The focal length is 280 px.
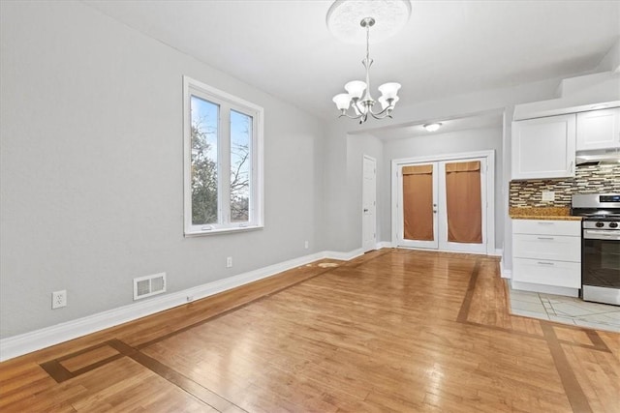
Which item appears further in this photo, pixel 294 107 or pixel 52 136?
pixel 294 107

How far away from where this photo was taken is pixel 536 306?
9.66 feet

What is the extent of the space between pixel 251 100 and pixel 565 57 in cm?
382

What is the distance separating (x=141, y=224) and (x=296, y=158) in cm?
275

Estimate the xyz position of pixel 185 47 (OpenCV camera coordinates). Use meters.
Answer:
(-1.34, -1.70, 3.00)

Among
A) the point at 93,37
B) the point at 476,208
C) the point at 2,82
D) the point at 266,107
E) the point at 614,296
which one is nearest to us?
the point at 2,82

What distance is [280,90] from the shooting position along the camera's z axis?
415 centimetres

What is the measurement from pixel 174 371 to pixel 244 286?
1899 mm

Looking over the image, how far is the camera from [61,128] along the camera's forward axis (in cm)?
222

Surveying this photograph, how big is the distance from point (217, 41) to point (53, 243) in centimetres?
236

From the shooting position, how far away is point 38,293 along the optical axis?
209 centimetres

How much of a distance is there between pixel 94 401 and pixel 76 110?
84.6 inches

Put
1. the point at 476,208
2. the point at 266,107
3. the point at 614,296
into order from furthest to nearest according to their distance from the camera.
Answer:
the point at 476,208
the point at 266,107
the point at 614,296

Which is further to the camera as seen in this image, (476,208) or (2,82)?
(476,208)

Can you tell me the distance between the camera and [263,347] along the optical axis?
82.7 inches

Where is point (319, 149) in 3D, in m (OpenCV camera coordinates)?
(0.18, -1.12, 5.47)

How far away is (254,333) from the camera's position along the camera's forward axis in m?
2.34

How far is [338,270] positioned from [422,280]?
4.20ft

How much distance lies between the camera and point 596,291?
9.86ft

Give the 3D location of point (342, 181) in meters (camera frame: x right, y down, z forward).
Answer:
(0.63, -0.49, 5.40)

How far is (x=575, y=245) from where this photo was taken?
315cm

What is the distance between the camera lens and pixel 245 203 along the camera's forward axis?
4.02m

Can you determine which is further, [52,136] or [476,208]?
[476,208]
